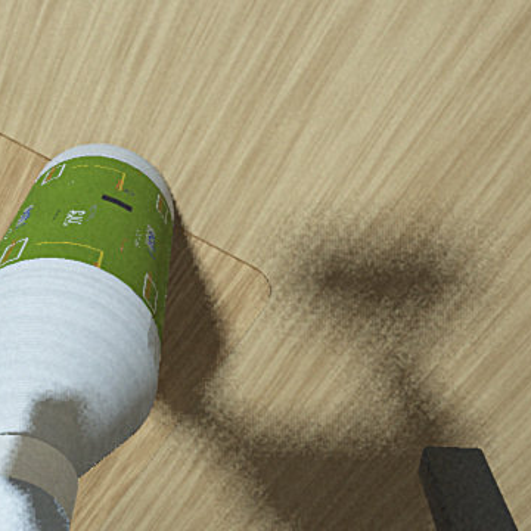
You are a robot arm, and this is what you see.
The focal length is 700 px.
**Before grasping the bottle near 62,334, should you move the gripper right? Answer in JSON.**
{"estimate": false}

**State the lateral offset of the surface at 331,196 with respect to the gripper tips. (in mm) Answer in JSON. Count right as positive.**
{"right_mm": 53}

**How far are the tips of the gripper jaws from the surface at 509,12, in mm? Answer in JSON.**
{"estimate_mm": 229}

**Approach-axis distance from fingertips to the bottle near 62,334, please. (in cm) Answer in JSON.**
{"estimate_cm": 5.5}

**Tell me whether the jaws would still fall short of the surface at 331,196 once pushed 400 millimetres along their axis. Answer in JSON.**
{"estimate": false}

